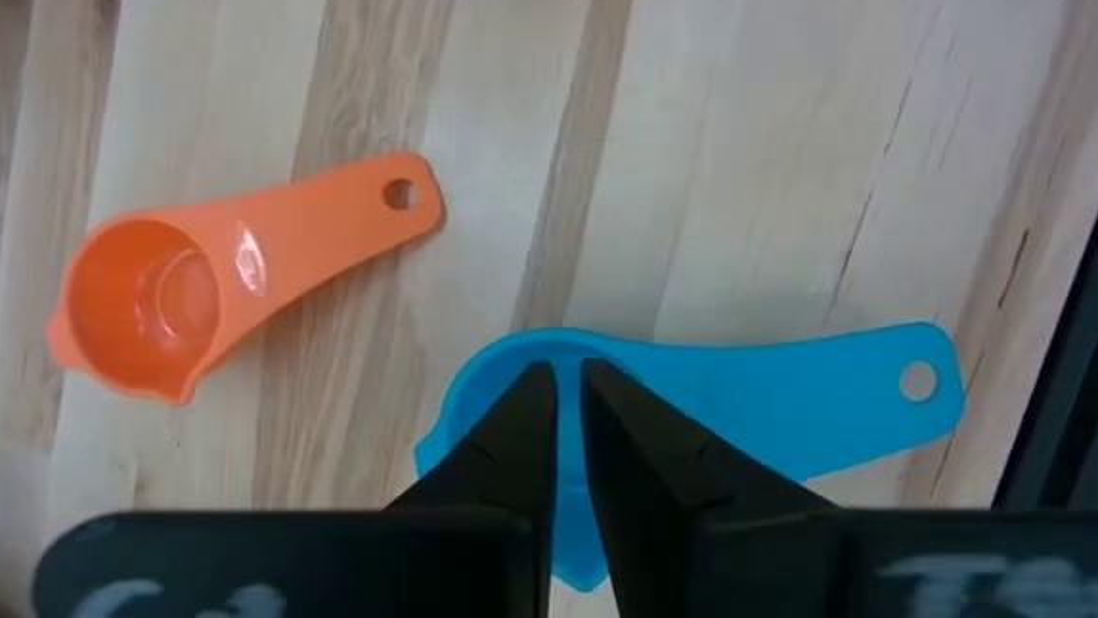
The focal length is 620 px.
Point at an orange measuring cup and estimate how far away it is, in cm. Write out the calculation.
Location: (184, 272)
Opposite edges: (68, 366), (359, 161)
Size in pixels = √((359 - 68)² + (366 - 161)²) = 356 px
Actual size ≈ 12.4 cm
Distance = focal length × actual size / size in pixels = 620 × 12.4 / 356 = 21.6 cm
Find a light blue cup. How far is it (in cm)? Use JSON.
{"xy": [804, 400], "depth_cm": 16.1}
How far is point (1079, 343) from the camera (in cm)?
16.7
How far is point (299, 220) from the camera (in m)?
0.203
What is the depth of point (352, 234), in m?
0.204
